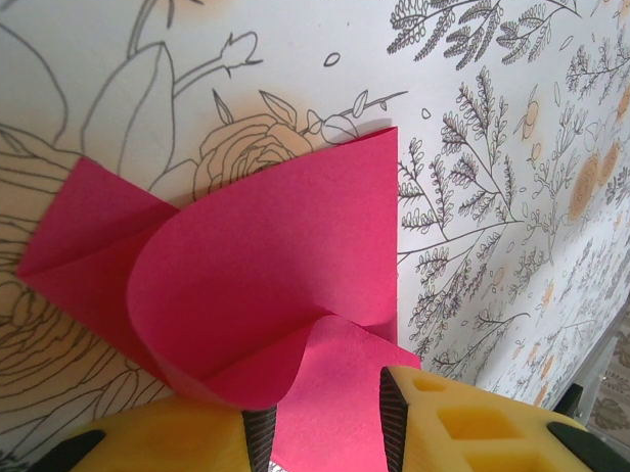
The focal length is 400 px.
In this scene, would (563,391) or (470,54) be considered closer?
(470,54)

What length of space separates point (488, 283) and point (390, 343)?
0.245 feet

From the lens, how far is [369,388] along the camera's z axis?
0.384 feet

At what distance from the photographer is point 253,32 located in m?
0.065

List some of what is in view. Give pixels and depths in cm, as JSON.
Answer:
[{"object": "paper", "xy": [291, 248], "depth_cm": 8.4}]

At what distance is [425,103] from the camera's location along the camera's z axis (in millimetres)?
101

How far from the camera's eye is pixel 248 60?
6.6 cm

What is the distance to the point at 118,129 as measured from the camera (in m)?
0.056

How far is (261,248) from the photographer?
0.078m

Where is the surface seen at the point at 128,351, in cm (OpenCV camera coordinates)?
(-3.1, 2.0, 6.7)

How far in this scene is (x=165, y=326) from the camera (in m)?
0.069

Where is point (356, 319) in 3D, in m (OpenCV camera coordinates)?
(0.011, 0.022, 0.106)

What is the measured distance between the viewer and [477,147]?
0.416ft

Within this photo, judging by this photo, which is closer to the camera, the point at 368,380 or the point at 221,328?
the point at 221,328

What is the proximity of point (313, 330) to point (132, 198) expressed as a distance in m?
0.052

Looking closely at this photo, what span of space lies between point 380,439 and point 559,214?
0.155 metres

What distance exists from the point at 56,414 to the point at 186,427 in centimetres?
2.0

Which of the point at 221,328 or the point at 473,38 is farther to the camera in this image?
the point at 473,38
